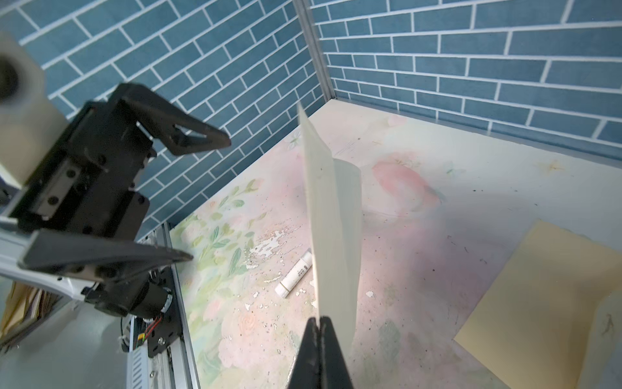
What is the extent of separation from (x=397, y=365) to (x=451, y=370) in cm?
6.4

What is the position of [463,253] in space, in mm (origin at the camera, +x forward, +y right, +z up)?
(346, 232, -73)

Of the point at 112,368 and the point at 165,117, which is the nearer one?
the point at 165,117

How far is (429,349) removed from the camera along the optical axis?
0.955 ft

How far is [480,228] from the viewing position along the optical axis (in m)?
0.360

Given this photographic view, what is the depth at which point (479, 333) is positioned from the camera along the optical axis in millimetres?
282

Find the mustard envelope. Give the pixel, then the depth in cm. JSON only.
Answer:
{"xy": [538, 302], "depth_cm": 27.9}

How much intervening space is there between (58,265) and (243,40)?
70.9 cm

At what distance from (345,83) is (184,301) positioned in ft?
2.553

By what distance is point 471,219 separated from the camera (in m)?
0.373

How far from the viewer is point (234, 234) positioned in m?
0.566

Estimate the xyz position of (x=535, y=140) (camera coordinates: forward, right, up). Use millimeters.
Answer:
(437, 437, 120)

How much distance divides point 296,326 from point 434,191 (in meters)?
0.348

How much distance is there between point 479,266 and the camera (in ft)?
1.075

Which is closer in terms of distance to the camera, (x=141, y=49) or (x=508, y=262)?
(x=508, y=262)

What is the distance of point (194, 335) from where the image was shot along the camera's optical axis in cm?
43.2

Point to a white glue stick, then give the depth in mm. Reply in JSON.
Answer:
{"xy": [294, 274], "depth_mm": 406}

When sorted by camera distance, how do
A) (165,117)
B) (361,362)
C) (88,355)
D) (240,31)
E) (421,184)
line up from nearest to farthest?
(165,117), (361,362), (421,184), (88,355), (240,31)

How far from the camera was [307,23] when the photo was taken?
704mm
